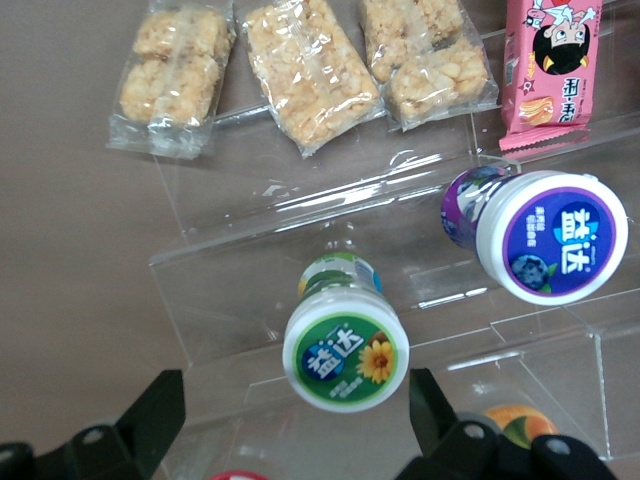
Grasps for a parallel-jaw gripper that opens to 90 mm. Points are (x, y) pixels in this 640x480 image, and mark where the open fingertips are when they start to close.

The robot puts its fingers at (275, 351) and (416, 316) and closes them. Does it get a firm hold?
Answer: Yes

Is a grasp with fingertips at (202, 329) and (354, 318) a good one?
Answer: No

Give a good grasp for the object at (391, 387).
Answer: [[268, 332], [421, 322]]

